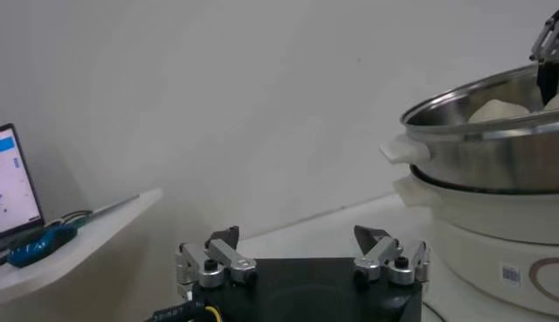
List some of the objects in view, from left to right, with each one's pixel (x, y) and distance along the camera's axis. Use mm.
laptop: [21, 213]; 635 mm
blue computer mouse: [53, 238]; 410 mm
white electric cooker: [507, 247]; 290 mm
stainless steel steamer pot: [518, 155]; 248 mm

